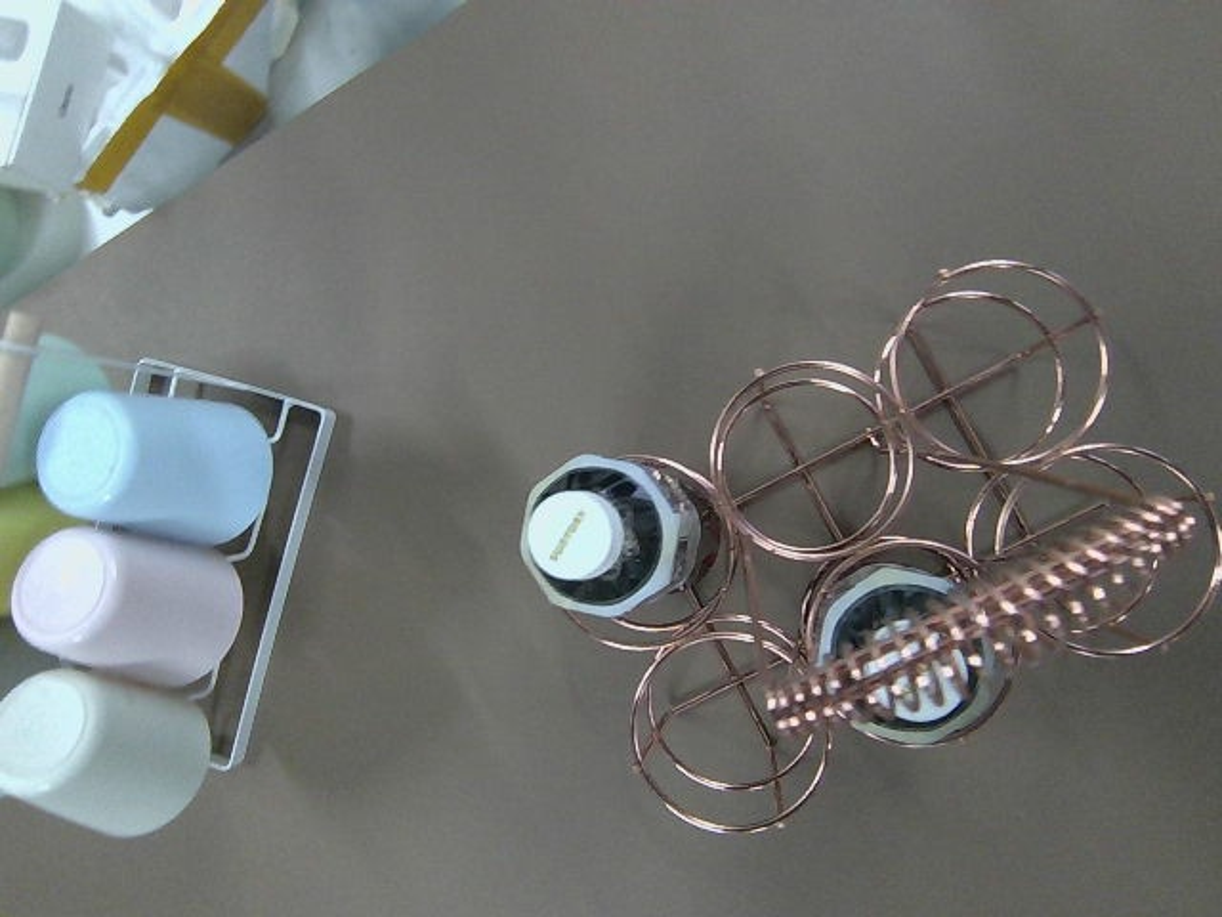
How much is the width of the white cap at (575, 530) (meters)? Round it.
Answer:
~0.04 m
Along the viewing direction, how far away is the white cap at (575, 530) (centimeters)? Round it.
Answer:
~34 cm
